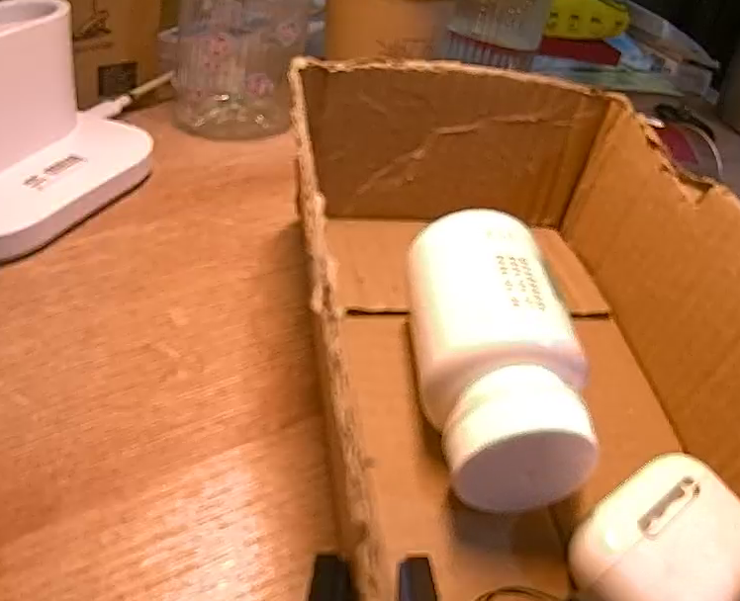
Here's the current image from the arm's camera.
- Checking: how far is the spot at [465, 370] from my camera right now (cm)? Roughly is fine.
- 13 centimeters
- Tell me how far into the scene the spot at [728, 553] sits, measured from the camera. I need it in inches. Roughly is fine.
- 5 inches
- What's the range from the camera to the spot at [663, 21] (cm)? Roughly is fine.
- 53 centimeters
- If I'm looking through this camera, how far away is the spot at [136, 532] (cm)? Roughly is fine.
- 12 centimeters
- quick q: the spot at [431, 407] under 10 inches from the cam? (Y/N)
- Y
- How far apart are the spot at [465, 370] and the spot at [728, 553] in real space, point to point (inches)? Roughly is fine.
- 3 inches
